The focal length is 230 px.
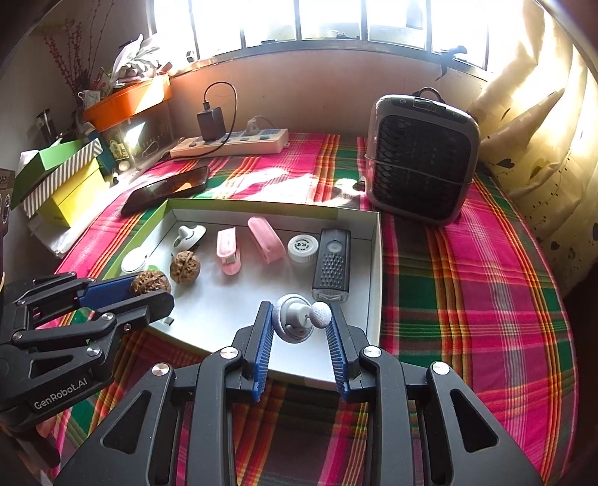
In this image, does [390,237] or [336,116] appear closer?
[390,237]

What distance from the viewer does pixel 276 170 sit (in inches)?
13.25

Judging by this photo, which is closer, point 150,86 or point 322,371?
point 322,371

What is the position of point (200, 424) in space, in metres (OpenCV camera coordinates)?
(-0.026, 0.047, 0.045)

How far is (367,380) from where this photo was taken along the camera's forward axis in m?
0.070

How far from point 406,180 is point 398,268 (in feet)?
0.293

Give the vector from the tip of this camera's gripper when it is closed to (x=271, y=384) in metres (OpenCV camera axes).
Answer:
(-0.019, 0.055, 0.010)

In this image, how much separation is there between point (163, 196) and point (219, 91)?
0.360m

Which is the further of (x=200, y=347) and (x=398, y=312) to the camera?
(x=398, y=312)

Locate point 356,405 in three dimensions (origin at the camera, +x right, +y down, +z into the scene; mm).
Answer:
(39, 103, 124)

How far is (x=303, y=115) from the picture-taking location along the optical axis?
46.6cm

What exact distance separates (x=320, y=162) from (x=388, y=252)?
20.9 cm

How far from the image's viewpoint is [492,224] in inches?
9.18

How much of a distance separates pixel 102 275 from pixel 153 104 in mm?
457

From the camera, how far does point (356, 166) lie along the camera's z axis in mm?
340

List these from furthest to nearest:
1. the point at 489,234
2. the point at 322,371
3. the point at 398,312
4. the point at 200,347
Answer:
the point at 489,234
the point at 398,312
the point at 322,371
the point at 200,347

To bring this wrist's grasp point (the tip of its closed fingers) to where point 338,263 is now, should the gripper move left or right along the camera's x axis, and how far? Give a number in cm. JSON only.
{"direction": "right", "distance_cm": 3.0}

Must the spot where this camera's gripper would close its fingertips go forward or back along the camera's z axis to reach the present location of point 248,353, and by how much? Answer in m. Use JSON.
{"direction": "back", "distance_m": 0.049}

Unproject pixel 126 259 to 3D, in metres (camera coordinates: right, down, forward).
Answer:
(-0.169, 0.009, 0.182)

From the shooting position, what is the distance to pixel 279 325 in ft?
0.357

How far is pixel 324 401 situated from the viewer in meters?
0.129

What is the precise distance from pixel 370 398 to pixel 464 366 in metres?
0.127

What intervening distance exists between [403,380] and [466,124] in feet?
0.702

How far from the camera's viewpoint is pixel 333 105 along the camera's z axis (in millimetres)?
431

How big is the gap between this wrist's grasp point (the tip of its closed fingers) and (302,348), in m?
0.043

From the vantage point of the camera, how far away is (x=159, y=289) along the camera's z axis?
4.81 inches

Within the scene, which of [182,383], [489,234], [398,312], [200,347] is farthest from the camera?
[489,234]
